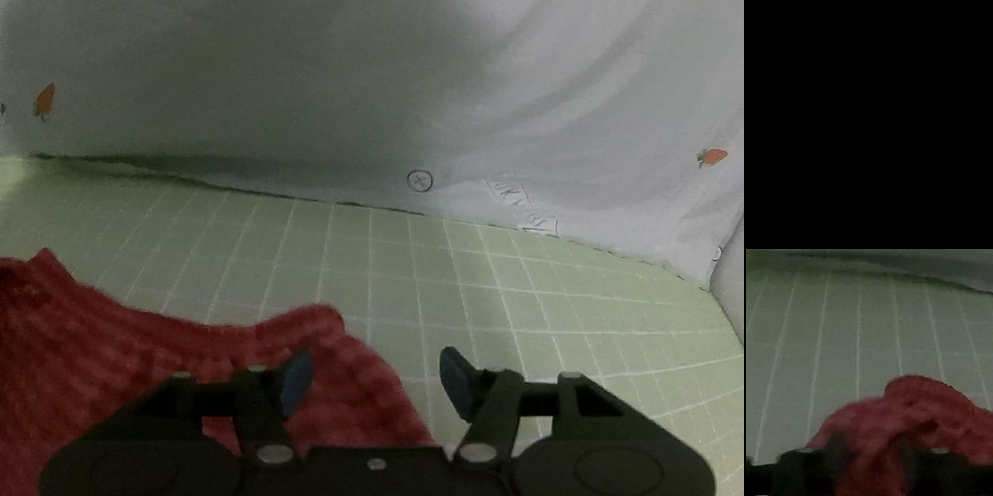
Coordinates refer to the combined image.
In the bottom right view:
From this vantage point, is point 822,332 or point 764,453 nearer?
point 764,453

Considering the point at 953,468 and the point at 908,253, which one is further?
the point at 908,253

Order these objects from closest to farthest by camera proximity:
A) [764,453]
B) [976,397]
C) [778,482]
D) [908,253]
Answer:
[778,482], [764,453], [976,397], [908,253]

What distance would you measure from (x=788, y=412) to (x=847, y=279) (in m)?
0.183

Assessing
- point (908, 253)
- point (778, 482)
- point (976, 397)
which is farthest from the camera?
point (908, 253)

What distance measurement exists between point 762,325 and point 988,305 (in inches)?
10.17

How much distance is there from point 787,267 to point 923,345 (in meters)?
0.190

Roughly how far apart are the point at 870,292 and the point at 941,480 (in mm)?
285

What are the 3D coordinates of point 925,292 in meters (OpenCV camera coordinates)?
(0.065, -0.094, 0.347)

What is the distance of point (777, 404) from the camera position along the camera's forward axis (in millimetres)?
246

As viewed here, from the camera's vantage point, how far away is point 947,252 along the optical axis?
310mm

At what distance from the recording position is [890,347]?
292 mm

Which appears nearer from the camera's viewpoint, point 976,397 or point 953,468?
point 953,468

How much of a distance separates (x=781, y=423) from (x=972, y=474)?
180mm

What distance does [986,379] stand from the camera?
278 millimetres

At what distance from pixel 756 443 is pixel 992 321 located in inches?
10.84

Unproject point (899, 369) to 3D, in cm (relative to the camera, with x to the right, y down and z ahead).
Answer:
(2.6, -0.3, 27.7)

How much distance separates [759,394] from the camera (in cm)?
25.1

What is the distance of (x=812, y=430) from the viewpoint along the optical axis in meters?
0.235

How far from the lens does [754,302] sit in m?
0.318

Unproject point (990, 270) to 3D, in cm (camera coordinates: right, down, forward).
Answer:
(14.4, -12.1, 33.2)

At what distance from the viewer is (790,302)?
320 mm

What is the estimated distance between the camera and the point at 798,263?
1.118ft
